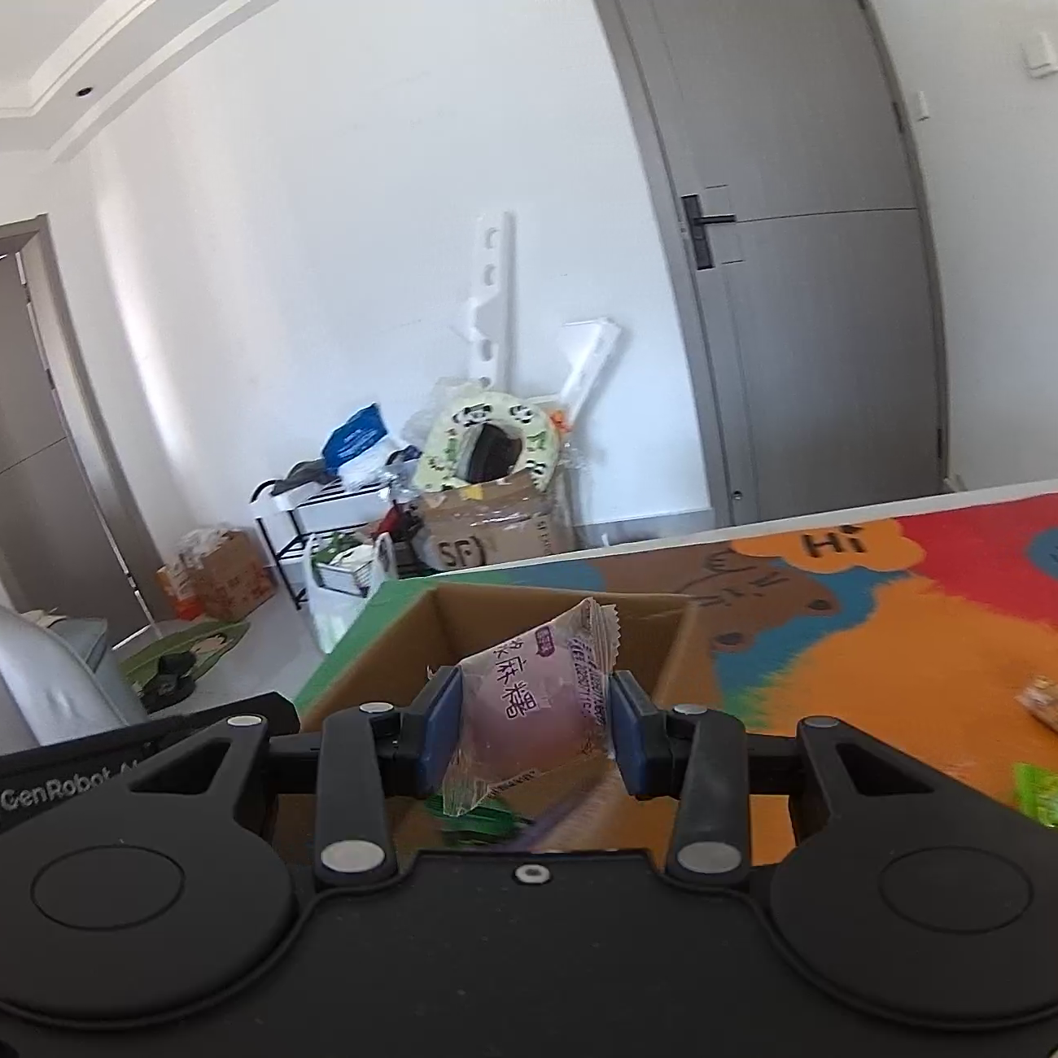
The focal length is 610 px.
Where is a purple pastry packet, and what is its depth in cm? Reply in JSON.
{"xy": [535, 692], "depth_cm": 13.2}
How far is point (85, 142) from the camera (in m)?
1.697
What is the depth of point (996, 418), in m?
1.294
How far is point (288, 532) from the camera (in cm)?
231.8
